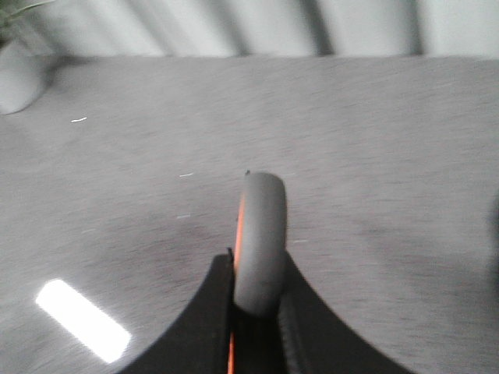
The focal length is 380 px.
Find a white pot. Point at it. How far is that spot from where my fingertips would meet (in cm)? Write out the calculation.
Where the fingertips would meet: pixel (254, 282), depth ≈ 11.7 cm
White pot: pixel (23, 82), depth ≈ 95.1 cm
Ahead = object depth - fingertip depth = 95.1 - 11.7 = 83.4 cm
Right of the fingertips ≈ -56.5 cm
Down from the fingertips ≈ -27.1 cm
Straight-line distance = √(ahead² + right² + down²) = √(83.4² + (-56.5)² + (-27.1)²) = 104.3 cm
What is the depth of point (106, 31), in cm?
85.2
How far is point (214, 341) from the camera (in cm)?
7.0
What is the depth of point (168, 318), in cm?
43.7
